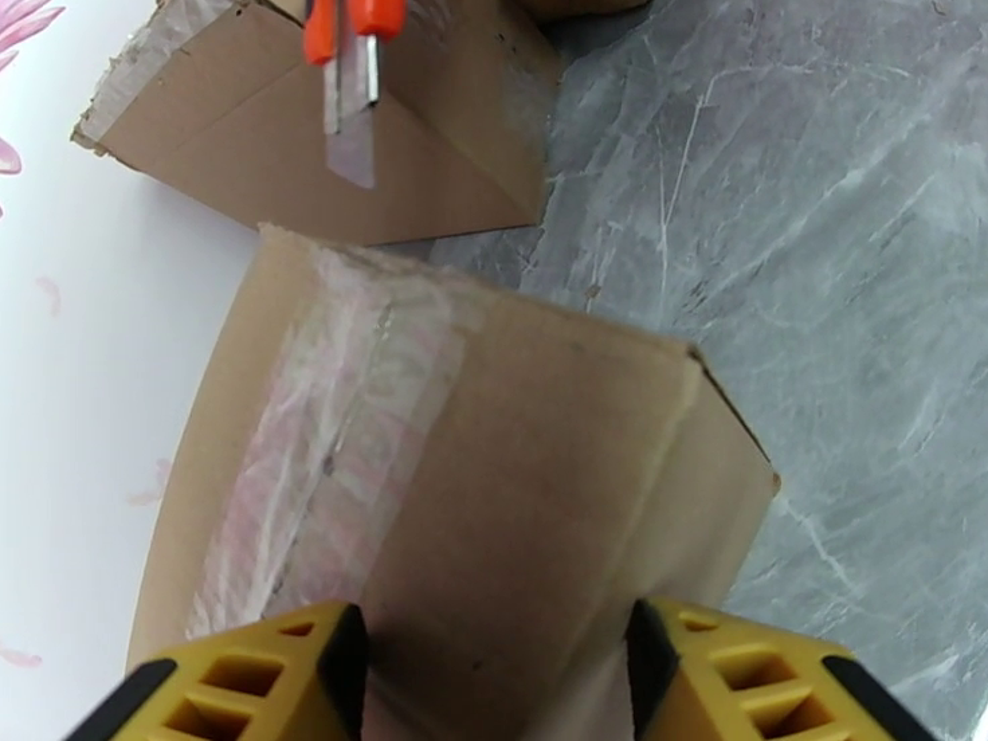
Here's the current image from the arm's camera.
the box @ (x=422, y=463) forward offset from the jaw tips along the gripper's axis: 1.8 cm
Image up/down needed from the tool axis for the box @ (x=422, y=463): up
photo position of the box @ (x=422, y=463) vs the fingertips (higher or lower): higher
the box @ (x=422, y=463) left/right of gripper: left
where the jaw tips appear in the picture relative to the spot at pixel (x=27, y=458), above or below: below
